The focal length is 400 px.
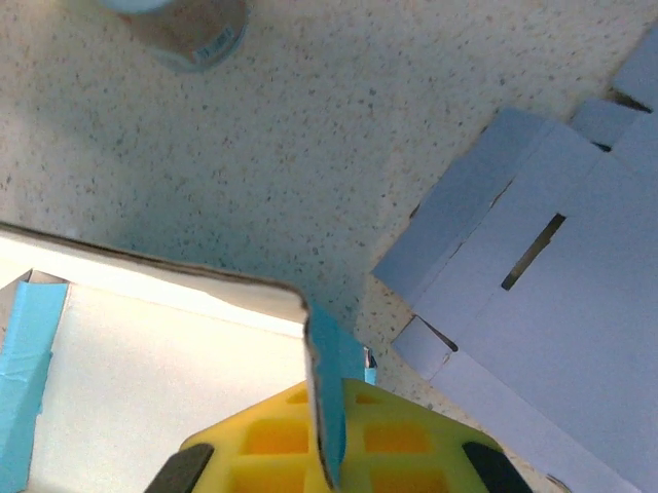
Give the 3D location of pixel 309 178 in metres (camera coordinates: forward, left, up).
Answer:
(0.250, 0.013, 0.045)

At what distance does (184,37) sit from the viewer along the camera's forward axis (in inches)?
9.16

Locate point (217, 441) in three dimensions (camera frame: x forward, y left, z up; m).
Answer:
(0.064, 0.018, -0.031)

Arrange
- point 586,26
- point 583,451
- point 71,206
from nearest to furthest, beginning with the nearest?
point 583,451
point 586,26
point 71,206

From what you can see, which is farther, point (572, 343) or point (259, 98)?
point (259, 98)

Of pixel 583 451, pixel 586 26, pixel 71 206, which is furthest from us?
pixel 71 206

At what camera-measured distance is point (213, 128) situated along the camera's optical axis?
26.2cm

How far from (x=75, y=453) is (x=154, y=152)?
19.6 cm

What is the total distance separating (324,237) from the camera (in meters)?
0.246

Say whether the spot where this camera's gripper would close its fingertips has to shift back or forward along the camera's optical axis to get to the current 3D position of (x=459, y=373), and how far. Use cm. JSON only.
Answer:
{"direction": "forward", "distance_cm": 12.7}

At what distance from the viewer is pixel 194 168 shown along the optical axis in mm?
261

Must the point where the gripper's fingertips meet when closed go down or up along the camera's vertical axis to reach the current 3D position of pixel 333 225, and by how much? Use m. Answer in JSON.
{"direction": "up", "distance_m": 0.050}

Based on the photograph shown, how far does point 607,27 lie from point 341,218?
0.194 meters

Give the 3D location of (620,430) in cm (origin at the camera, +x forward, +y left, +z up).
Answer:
(20.5, -14.9, -9.3)

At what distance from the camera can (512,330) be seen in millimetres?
214

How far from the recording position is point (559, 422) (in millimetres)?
210

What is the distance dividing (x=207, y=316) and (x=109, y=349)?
2.66 inches

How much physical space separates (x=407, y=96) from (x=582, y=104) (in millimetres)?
102

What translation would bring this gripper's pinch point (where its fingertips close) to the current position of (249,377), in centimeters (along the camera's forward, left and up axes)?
(13.9, 4.8, -3.9)

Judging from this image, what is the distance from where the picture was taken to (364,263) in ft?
0.791

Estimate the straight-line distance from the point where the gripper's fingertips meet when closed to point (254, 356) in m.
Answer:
0.148

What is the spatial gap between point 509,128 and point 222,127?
17.5cm

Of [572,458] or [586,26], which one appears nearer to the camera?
[572,458]

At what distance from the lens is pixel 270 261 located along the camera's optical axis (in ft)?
0.814

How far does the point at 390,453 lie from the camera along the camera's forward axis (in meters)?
0.061

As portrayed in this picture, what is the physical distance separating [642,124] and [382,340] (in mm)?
180

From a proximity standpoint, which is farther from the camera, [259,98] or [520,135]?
[259,98]
